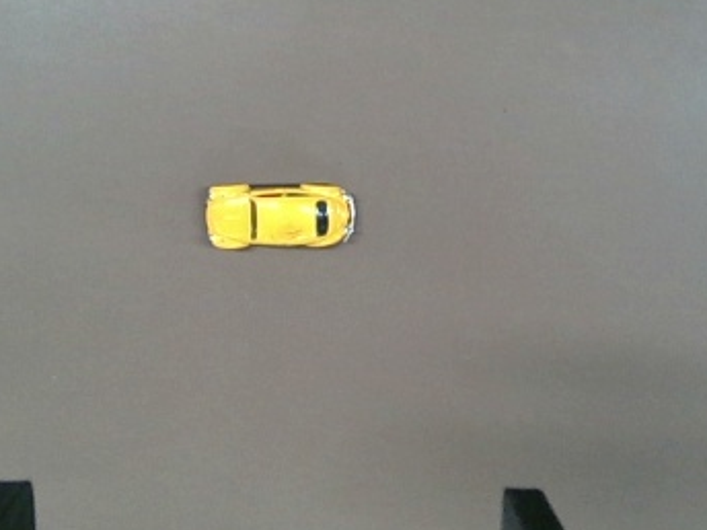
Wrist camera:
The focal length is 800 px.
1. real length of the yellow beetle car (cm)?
Somewhere around 10.8 cm.
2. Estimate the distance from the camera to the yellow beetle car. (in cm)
Somewhere near 57.1 cm.
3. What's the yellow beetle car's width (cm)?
The yellow beetle car: about 4.3 cm.
